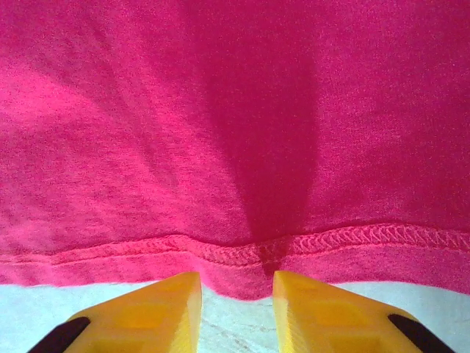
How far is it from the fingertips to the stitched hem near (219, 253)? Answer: roughly 1.5 centimeters
